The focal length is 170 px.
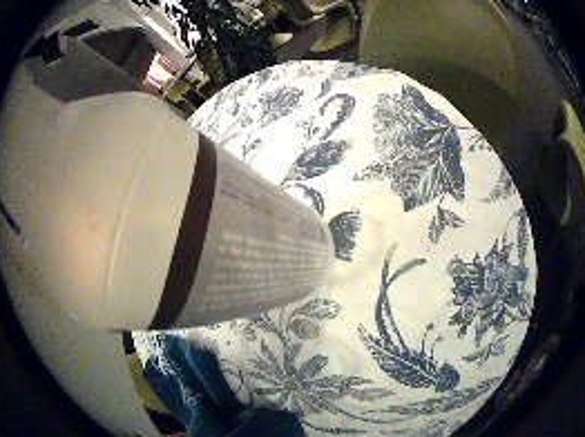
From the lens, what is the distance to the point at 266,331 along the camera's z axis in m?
0.145

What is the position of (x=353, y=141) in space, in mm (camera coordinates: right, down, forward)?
(56, -69, 136)

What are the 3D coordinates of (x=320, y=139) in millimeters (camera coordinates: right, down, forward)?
(28, -79, 154)

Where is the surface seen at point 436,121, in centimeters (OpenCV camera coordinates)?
(12.5, -7.8, 9.8)

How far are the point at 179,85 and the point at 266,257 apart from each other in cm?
334.3

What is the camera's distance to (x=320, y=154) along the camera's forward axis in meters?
0.151

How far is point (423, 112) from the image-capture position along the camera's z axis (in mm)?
105

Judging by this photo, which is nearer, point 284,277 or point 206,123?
point 284,277

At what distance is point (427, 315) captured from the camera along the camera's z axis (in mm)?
87

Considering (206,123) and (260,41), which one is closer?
(206,123)

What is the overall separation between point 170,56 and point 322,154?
17.036 feet

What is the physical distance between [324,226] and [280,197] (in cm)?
5.8

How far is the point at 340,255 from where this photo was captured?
5.00 inches

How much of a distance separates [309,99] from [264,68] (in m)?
1.351

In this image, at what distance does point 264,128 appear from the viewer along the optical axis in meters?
0.202

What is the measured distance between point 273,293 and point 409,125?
0.530ft

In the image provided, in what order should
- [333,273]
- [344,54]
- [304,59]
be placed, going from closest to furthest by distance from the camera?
1. [333,273]
2. [344,54]
3. [304,59]

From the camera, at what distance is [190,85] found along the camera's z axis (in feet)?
6.424

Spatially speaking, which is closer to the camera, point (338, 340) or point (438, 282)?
point (438, 282)

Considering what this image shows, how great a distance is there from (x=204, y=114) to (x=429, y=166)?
1.499 feet

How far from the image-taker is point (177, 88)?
186.4 cm

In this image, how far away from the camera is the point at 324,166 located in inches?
5.79

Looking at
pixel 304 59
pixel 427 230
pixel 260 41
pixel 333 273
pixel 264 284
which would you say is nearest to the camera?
pixel 264 284
